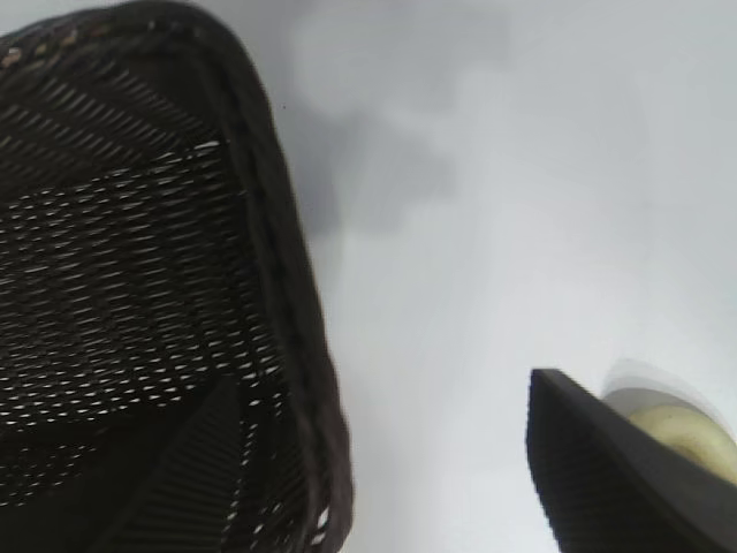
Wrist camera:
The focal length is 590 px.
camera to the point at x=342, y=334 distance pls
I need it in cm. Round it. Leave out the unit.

32

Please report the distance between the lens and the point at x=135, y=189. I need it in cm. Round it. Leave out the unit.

32

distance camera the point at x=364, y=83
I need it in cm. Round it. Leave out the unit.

32

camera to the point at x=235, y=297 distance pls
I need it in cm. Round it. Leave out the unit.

32

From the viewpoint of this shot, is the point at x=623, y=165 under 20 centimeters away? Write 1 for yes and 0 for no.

0

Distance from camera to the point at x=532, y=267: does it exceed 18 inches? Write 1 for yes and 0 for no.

0

